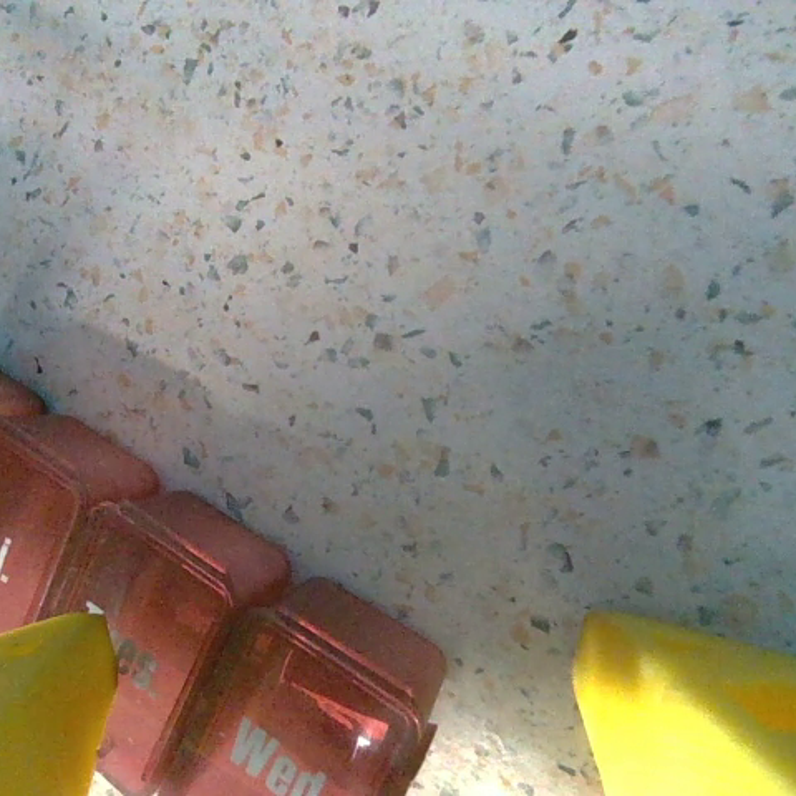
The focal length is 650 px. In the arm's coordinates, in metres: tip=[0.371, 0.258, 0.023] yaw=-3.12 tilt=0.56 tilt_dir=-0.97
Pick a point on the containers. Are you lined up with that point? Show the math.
Containers: pixel (116, 572)
Spot straight below the gripper: (343, 645)
Error right in the image: about -0.033 m
Error up in the image: about 0.011 m
Image right, in the arm's axes = (cos(yaw), sin(yaw)) = (cos(-3.12), sin(-3.12)) = (-1.000, -0.022)
Image up, in the arm's axes = (-sin(yaw), cos(yaw)) = (0.022, -1.000)
Move = error right * image right + error up * image up = -0.033 * (-1.000, -0.022) + 0.011 * (0.022, -1.000) = (0.033, -0.010) m
Goal = tip + move = (0.371, 0.258) + (0.033, -0.010) = (0.404, 0.248) m
Length of the move = sqrt(0.033^2 + (-0.010)^2) = 0.034 m
Lined up (within 0.02 m)? 0.034 >= 0.02, so no
